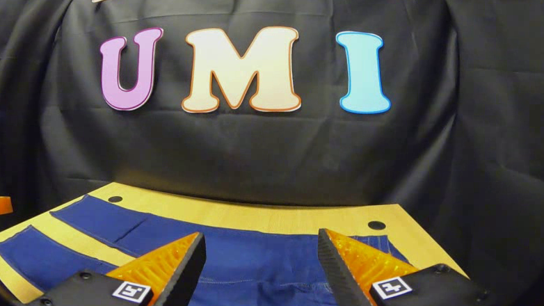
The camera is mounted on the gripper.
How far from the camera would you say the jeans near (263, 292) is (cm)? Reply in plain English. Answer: I'd say 32.6 cm.
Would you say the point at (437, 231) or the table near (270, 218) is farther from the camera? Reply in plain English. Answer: It would be the point at (437, 231).
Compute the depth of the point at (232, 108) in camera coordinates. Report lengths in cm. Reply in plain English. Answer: Approximately 67.0 cm.
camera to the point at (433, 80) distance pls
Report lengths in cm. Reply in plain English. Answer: 64.5 cm.
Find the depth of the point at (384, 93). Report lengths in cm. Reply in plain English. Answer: About 66.3 cm.
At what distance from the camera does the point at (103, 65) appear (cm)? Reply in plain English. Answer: 59.8 cm, roughly.
